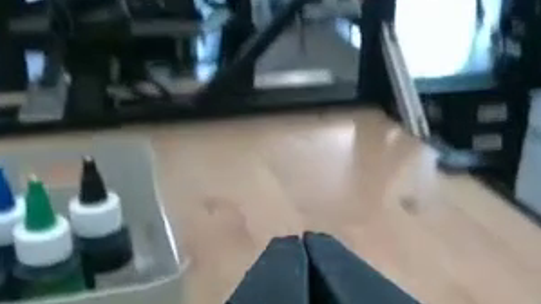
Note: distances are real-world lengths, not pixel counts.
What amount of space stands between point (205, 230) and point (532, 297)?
24.9cm

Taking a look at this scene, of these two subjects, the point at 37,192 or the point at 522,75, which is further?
the point at 522,75

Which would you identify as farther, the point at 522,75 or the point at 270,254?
the point at 522,75

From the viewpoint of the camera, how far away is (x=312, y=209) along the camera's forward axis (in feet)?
1.723

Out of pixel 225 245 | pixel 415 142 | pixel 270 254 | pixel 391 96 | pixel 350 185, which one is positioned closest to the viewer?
pixel 270 254

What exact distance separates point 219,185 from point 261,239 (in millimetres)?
108

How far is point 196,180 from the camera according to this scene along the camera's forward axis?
22.80 inches

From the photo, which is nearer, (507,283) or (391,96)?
(507,283)

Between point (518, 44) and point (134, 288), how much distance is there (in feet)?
2.481

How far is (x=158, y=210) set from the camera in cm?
40.5

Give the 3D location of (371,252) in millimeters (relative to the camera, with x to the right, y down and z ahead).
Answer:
(77, 78, 460)

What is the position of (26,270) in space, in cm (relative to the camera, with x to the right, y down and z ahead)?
(-12.0, 5.8, 28.0)

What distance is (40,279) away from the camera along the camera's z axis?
280 millimetres

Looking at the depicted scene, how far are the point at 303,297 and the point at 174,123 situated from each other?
66.0 cm

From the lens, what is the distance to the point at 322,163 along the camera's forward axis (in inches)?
24.25

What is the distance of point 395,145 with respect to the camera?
668 mm

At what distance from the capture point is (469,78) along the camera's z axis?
2.809 ft

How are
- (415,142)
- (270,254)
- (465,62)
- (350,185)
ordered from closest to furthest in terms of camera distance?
(270,254) → (350,185) → (415,142) → (465,62)

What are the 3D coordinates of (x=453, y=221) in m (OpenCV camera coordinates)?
(0.154, 0.059, 0.508)

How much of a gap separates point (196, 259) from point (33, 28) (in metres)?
0.760

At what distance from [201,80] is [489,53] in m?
0.419

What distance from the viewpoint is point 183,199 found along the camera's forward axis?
537 millimetres

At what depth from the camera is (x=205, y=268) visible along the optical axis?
0.437 meters
